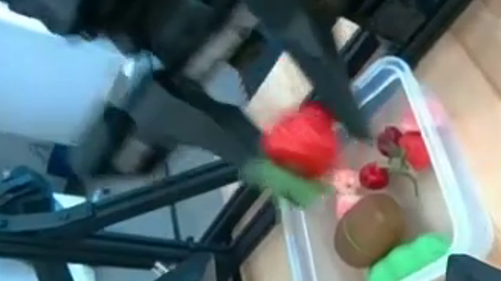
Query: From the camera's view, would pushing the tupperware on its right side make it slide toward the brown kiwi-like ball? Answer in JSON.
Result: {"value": "yes"}
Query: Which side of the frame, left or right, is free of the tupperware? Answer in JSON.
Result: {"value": "left"}
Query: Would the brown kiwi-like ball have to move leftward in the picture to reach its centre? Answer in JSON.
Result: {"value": "yes"}
